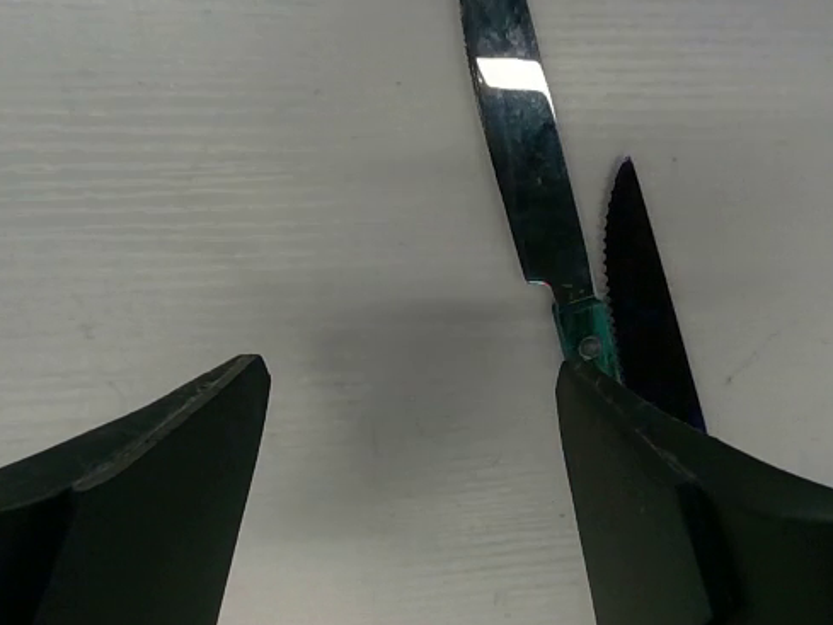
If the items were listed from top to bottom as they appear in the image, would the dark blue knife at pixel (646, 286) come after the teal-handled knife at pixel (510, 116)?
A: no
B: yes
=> B
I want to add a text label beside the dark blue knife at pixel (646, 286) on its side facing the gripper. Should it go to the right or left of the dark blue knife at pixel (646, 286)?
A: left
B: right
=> A
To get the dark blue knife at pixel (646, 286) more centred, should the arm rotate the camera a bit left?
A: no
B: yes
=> A
